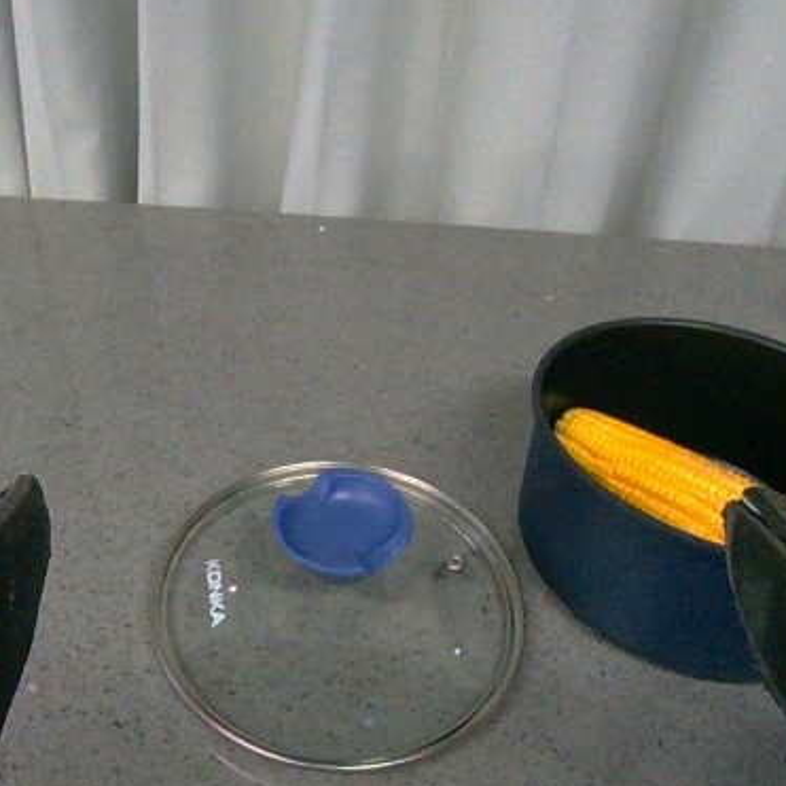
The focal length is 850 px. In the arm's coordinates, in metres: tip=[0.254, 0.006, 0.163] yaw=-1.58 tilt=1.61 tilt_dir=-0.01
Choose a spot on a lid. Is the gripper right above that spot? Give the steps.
Lid: at (337, 617)
Going straight down, the gripper lands: below the picture
Offset right in the picture ≈ 0.014 m
Offset up in the picture ≈ 0.198 m
Picture right, in the arm's axes = (cos(yaw), sin(yaw)) = (cos(-1.58), sin(-1.58)) = (-0.009, -1.000)
Picture up, in the arm's axes = (-sin(yaw), cos(yaw)) = (1.000, -0.009)
Move = offset right × picture right + offset up × picture up = 0.014 × (-0.009, -1.000) + 0.198 × (1.000, -0.009) = (0.198, -0.016) m
Goal = tip + move = (0.254, 0.006) + (0.198, -0.016) = (0.452, -0.010) m
Distance to move = √(0.198² + (-0.016)²) = 0.199 m
Lined up (within 0.02 m)? 0.199 ≥ 0.02, so no
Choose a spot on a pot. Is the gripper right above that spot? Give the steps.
Pot: at (734, 395)
Going straight down, the gripper lands: below the picture
Offset right in the picture ≈ 0.225 m
Offset up in the picture ≈ 0.300 m
Picture right, in the arm's axes = (cos(yaw), sin(yaw)) = (cos(-1.58), sin(-1.58)) = (-0.009, -1.000)
Picture up, in the arm's axes = (-sin(yaw), cos(yaw)) = (1.000, -0.009)
Move = offset right × picture right + offset up × picture up = 0.225 × (-0.009, -1.000) + 0.300 × (1.000, -0.009) = (0.298, -0.228) m
Goal = tip + move = (0.254, 0.006) + (0.298, -0.228) = (0.552, -0.222) m
Distance to move = √(0.298² + (-0.228)²) = 0.375 m
Lined up (within 0.02 m)? 0.375 ≥ 0.02, so no
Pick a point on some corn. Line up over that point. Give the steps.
Corn: at (672, 481)
Going straight down, the gripper lands: below the picture
Offset right in the picture ≈ 0.158 m
Offset up in the picture ≈ 0.214 m
Picture right, in the arm's axes = (cos(yaw), sin(yaw)) = (cos(-1.58), sin(-1.58)) = (-0.009, -1.000)
Picture up, in the arm's axes = (-sin(yaw), cos(yaw)) = (1.000, -0.009)
Move = offset right × picture right + offset up × picture up = 0.158 × (-0.009, -1.000) + 0.214 × (1.000, -0.009) = (0.213, -0.160) m
Goal = tip + move = (0.254, 0.006) + (0.213, -0.160) = (0.467, -0.154) m
Distance to move = √(0.213² + (-0.160)²) = 0.266 m
Lined up to begin with (within 0.02 m)? 0.266 ≥ 0.02, so no
